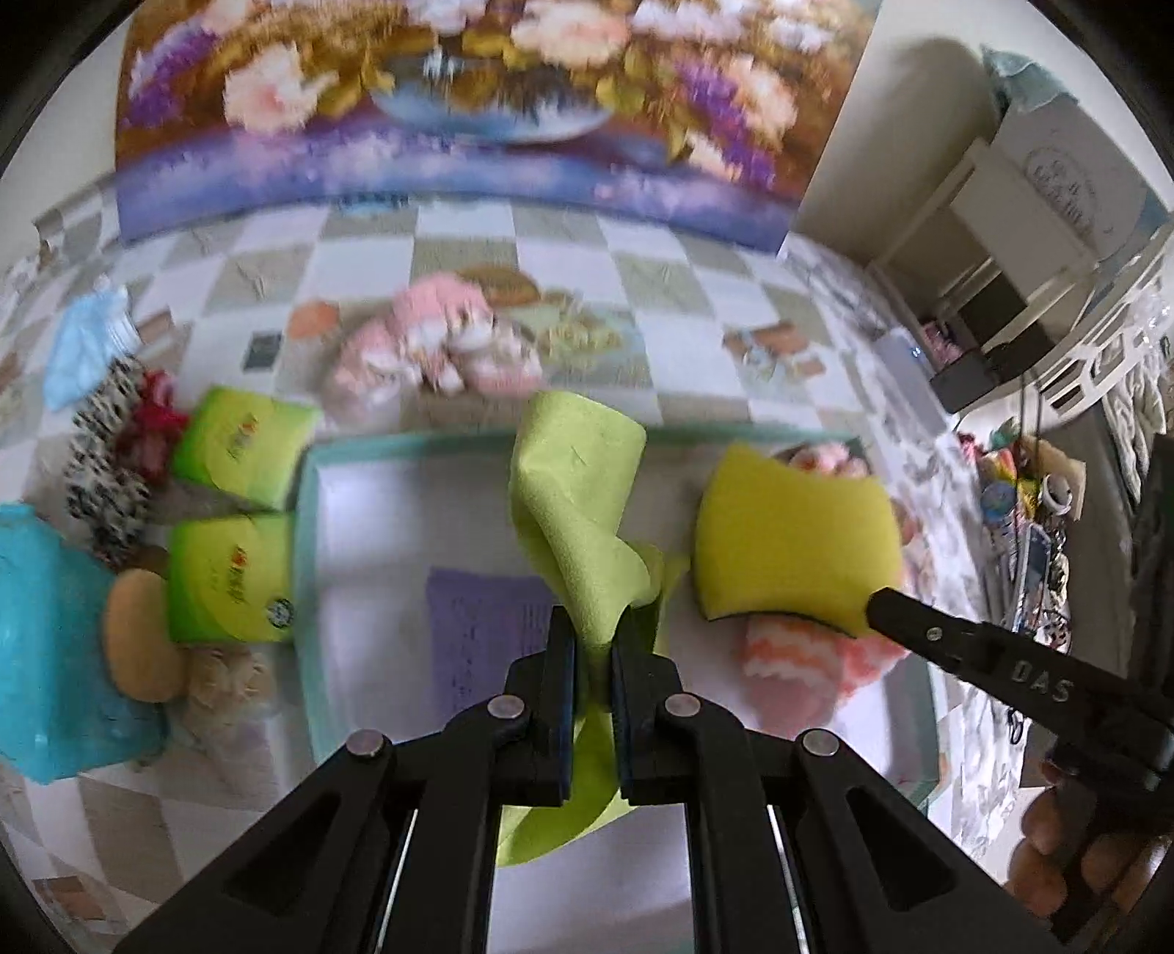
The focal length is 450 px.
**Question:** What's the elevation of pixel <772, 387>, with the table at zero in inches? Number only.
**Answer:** 0.0

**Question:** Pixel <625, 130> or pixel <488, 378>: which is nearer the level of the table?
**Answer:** pixel <488, 378>

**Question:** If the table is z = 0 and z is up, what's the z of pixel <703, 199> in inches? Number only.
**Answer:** 1.2

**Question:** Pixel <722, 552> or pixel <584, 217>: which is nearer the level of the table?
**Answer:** pixel <584, 217>

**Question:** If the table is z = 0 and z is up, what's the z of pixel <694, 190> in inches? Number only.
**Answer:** 1.5

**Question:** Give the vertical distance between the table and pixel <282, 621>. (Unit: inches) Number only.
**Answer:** 0.9

